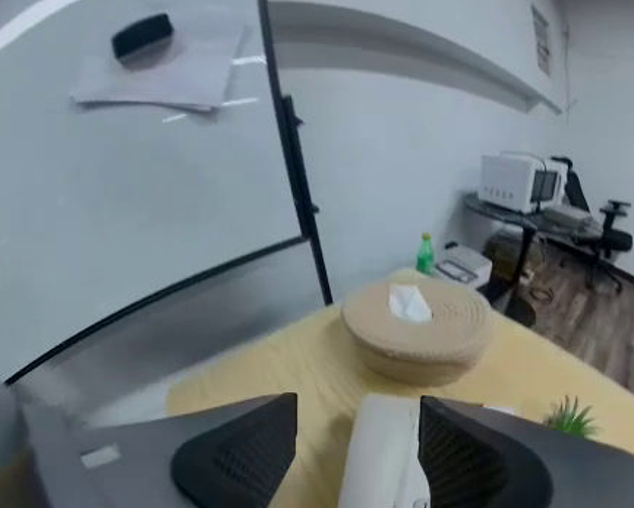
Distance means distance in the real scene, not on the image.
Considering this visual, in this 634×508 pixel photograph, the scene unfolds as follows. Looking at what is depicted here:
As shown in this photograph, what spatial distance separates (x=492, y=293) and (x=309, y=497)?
1.031 metres

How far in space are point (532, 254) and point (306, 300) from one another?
6.416ft

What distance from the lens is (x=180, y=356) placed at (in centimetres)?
77.6

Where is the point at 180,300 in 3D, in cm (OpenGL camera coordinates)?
(-48.0, -14.6, -73.0)

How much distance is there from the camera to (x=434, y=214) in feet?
3.712

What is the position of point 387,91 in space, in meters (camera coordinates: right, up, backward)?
(0.263, 0.704, -0.833)

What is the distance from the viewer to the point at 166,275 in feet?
1.526

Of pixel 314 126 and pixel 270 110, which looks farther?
pixel 314 126

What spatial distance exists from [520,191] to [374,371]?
107.2 cm

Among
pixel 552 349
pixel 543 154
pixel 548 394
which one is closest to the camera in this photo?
pixel 548 394

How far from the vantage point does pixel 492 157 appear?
0.868 m

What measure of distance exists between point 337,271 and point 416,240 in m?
0.494

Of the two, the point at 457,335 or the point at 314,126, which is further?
the point at 314,126

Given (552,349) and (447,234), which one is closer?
(552,349)

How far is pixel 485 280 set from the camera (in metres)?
0.798

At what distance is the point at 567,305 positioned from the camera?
3.460ft

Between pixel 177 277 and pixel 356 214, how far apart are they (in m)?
0.720

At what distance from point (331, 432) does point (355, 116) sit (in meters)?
0.987

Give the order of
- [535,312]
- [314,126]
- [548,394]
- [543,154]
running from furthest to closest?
1. [543,154]
2. [535,312]
3. [314,126]
4. [548,394]

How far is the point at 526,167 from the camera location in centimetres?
70.6

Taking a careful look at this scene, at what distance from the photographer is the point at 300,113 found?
2.480ft

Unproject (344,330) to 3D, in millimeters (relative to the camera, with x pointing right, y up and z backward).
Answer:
(48, -139, -386)

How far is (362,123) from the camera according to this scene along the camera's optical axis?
2.774 feet
